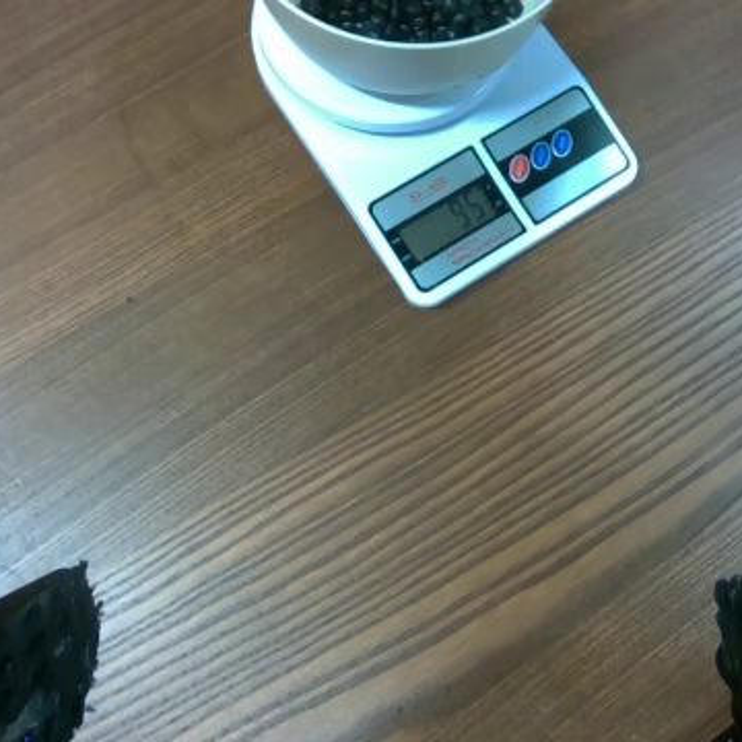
The scale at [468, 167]: does the gripper go up or down in its camera picture to point straight at it?
up
Along the gripper's forward direction, how far do the fingertips have left to the scale? A rough figure will do.
30 cm
Up or down, in the image from the gripper's camera, to point the fingers at the white bowl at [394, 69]?
up
Given the gripper's current pointing direction, how far ahead of the fingertips is the white bowl? A rough figure will do.
25 cm
